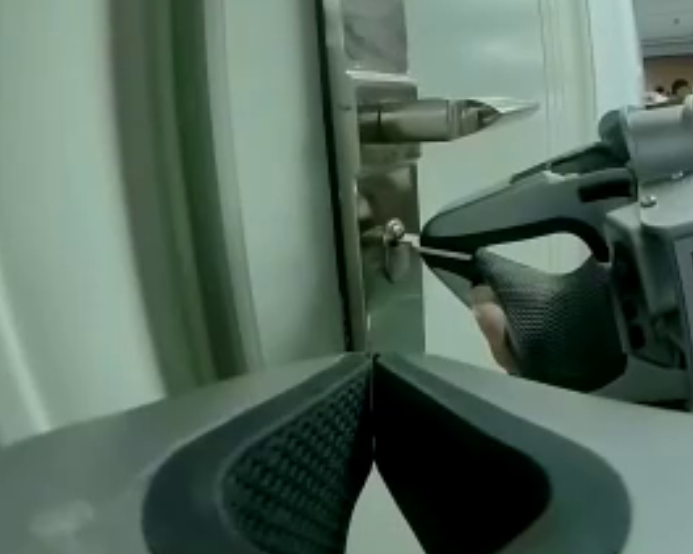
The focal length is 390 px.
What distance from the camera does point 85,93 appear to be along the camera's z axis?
116 mm

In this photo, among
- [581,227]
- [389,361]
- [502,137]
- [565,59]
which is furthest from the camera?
[565,59]

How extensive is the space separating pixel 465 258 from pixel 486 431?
0.133 meters

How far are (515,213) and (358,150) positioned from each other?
83mm

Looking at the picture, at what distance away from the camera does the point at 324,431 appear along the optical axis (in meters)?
0.094

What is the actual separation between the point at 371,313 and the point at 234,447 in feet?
0.529

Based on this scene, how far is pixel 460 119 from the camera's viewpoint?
17.5cm

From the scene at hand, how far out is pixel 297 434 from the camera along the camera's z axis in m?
0.085

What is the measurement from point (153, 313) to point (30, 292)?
0.048 metres

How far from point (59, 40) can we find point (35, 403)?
0.130 m

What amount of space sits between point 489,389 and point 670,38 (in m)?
4.994

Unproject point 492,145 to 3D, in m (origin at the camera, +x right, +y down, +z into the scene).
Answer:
(0.145, -0.125, 0.360)

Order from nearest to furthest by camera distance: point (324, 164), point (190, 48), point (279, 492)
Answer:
point (279, 492), point (190, 48), point (324, 164)

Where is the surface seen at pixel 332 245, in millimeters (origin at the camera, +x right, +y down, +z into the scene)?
(-8, -16, 208)

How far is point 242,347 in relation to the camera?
0.183m

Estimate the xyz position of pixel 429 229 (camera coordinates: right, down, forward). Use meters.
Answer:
(0.044, -0.024, 0.208)

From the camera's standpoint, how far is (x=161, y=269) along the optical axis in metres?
0.156

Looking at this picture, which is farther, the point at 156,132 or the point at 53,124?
the point at 156,132

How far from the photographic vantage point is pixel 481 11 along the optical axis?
0.311 meters

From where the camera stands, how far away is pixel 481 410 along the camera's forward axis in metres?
0.083

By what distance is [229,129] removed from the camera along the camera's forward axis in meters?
0.149

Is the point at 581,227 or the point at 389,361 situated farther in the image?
the point at 581,227
